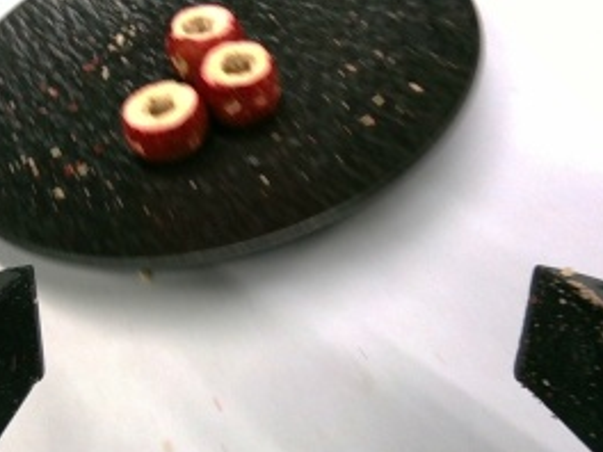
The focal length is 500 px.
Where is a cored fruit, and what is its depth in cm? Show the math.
Location: (163, 110)
Edges: (122, 120), (206, 120)
Size in pixels = 206 - 122 = 84 px
True size ≈ 2.9 cm
Depth = focal length * true size / size in pixels = 500 * 2.9 / 84 = 17.3 cm
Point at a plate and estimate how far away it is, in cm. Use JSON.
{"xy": [366, 23], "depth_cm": 19.5}
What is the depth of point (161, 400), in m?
0.139
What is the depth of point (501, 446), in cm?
11.8
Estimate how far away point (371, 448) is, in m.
0.123
